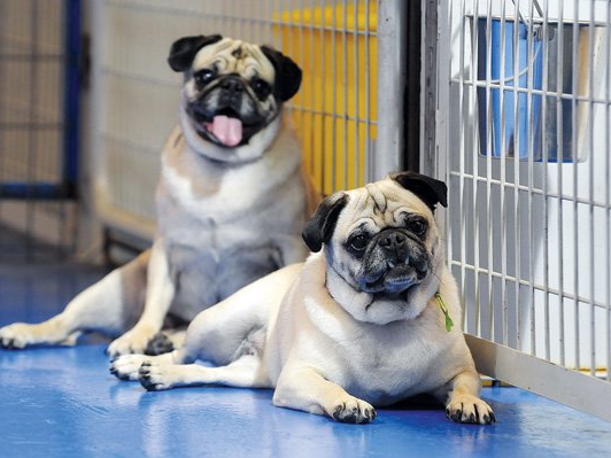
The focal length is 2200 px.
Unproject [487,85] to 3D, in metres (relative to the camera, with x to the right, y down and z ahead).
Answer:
(0.39, -0.31, 4.74)

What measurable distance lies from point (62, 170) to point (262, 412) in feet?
14.4

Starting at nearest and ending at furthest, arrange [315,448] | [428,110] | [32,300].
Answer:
[315,448]
[428,110]
[32,300]

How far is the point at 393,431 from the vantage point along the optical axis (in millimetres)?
4359

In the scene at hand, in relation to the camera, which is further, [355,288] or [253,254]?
[253,254]

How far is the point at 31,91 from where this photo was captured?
8.69 meters

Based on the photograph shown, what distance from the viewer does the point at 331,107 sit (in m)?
5.94

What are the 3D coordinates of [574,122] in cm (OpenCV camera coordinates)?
(53, -21, 437)

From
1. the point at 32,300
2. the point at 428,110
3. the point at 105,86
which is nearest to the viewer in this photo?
the point at 428,110

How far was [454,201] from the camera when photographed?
5.01 meters

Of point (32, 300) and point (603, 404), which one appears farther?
point (32, 300)

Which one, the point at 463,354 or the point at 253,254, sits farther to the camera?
the point at 253,254

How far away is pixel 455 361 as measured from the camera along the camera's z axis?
459 centimetres

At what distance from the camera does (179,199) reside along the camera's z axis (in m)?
5.82

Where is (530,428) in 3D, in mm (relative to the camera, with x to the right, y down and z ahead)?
(453, 403, 4442)

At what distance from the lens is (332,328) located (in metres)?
4.55

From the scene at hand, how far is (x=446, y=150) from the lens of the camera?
500 cm

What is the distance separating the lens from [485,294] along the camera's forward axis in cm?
497

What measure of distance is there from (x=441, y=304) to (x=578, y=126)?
1.53 ft

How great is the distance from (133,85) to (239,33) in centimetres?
124

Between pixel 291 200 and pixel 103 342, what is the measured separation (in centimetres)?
67

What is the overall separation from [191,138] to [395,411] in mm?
1446

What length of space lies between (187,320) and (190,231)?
0.33 metres
